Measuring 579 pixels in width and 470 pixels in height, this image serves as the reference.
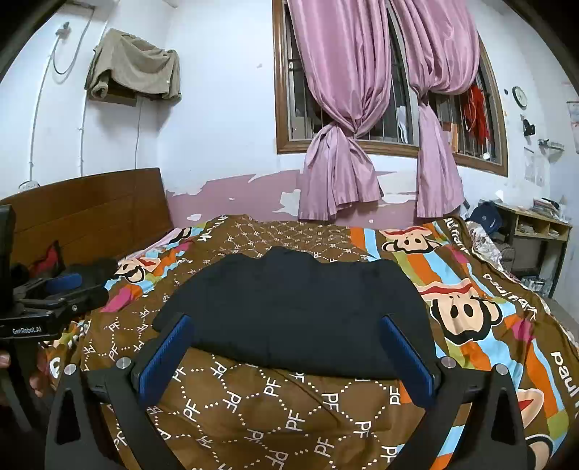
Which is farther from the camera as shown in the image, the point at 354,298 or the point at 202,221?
the point at 202,221

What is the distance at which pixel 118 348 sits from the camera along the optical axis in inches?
11.40

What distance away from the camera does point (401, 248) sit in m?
0.913

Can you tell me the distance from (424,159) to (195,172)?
4.596 feet

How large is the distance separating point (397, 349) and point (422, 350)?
1.4 centimetres

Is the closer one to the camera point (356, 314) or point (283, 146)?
point (356, 314)

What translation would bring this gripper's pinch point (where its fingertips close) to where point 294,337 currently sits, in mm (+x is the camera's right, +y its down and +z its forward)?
(10, 94, 180)

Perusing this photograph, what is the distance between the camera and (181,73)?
1019mm

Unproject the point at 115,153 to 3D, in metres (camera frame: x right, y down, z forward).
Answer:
(-0.944, -0.532, 0.862)

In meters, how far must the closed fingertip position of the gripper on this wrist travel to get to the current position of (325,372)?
0.220

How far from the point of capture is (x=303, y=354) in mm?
295

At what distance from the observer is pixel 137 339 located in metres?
0.327

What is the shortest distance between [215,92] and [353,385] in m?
1.527

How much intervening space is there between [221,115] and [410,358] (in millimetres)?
1436

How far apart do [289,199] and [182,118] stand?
2.973 ft

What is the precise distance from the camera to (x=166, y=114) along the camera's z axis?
113.4 cm

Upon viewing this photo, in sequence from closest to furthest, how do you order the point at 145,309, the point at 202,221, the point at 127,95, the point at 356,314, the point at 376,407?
1. the point at 376,407
2. the point at 356,314
3. the point at 145,309
4. the point at 127,95
5. the point at 202,221

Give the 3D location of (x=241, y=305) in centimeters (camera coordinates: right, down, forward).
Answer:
(-7.5, 9.4, 36.1)

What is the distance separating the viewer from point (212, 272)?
0.446m

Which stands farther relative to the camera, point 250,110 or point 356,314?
point 250,110

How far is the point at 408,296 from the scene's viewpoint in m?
0.352

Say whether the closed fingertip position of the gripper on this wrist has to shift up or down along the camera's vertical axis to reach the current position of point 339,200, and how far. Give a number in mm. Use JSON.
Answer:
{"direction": "up", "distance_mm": 298}

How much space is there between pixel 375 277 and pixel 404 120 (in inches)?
46.09

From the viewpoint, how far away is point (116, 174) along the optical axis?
0.880 meters

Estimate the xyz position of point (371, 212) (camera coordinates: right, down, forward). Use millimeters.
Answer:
(498, -217, 1229)

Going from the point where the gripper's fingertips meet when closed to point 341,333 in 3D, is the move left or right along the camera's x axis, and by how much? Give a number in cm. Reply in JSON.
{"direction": "right", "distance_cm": 7.9}

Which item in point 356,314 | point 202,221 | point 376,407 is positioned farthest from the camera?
point 202,221
